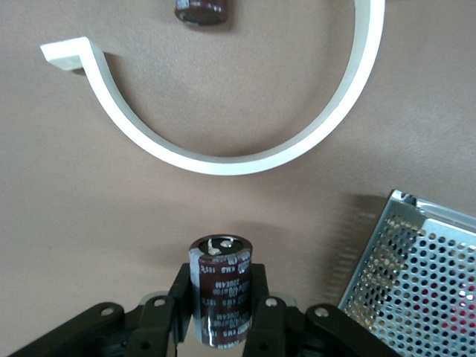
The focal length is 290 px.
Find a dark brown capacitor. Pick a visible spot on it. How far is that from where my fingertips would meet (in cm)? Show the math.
Where the fingertips would meet: at (222, 290), depth ≈ 16.4 cm
Dark brown capacitor: at (221, 298), depth ≈ 12.7 cm
Forward = object depth − fingertip depth = 12.7 − 16.4 = -3.7 cm
Right of the fingertips ≈ 0.2 cm
Down from the fingertips ≈ -1.0 cm
Distance = √(forward² + right² + down²) = √((-3.7)² + 0.2² + (-1.0)²) = 3.8 cm
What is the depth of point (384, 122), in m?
0.181
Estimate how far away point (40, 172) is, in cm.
18.9
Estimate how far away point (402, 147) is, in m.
0.185
